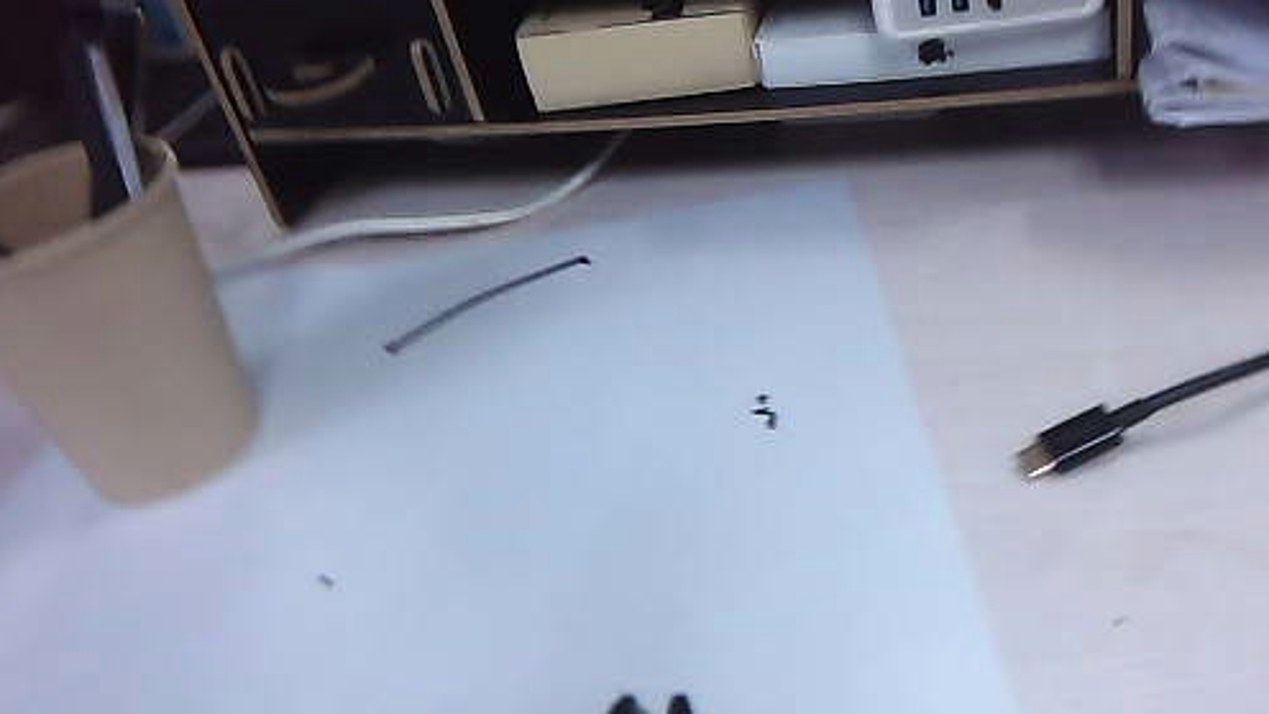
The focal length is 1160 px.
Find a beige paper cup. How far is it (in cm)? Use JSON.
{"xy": [98, 321], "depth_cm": 32.3}
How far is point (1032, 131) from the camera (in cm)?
46.9
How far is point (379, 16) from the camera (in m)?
0.439
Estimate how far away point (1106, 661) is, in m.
0.257
